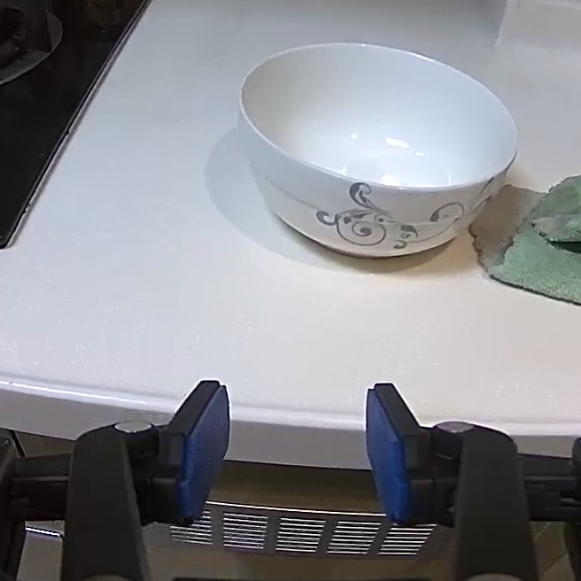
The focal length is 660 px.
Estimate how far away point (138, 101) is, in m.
0.47
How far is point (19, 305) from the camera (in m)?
0.32
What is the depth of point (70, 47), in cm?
51.7
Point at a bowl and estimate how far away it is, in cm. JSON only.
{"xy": [379, 149], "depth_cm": 42.7}
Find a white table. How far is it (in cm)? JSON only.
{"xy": [144, 305], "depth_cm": 32.9}
